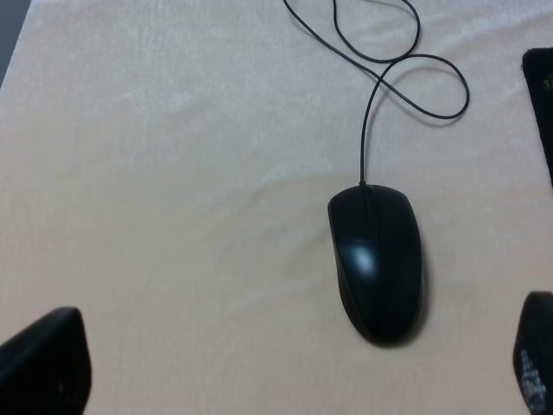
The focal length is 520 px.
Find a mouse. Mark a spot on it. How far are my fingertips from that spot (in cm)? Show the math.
Where the fingertips would meet: pixel (295, 338), depth ≈ 12.4 cm
Mouse: pixel (373, 222), depth ≈ 34.8 cm
Forward = object depth − fingertip depth = 34.8 − 12.4 = 22.4 cm
Right of the fingertips ≈ 5.8 cm
Down from the fingertips ≈ -2.2 cm
Distance = √(forward² + right² + down²) = √(22.4² + 5.8² + (-2.2)²) = 23.2 cm
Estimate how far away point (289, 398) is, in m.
0.322
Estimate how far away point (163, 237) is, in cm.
37.8
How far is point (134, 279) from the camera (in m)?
0.362
